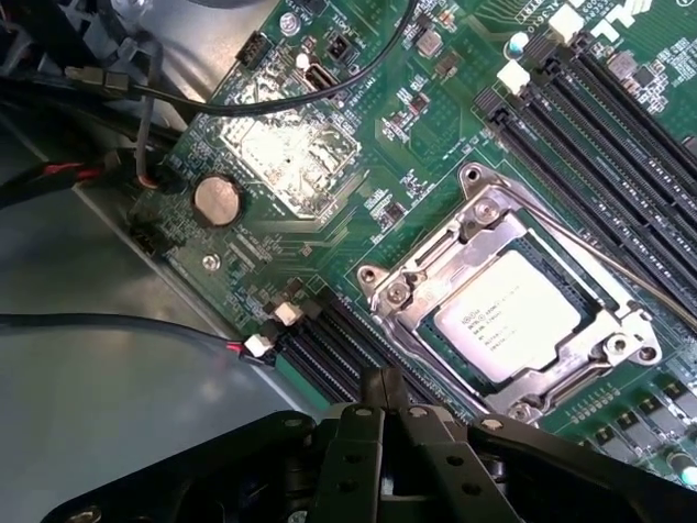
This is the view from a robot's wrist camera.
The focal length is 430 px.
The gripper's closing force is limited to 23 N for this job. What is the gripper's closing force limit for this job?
23 N
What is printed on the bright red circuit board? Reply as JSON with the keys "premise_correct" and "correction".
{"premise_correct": false, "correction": "The circuit board is green, not bright red."}
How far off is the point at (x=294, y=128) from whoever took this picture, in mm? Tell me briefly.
171 mm or so.
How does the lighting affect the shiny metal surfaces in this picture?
Bright light leaves strong glare and washed-out highlights on them.
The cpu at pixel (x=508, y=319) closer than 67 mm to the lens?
Nope
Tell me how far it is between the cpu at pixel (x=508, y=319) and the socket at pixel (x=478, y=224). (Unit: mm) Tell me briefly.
About 37 mm, straight-line.
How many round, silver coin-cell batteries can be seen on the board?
Just one
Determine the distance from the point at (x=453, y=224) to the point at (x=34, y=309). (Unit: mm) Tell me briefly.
Close to 143 mm.
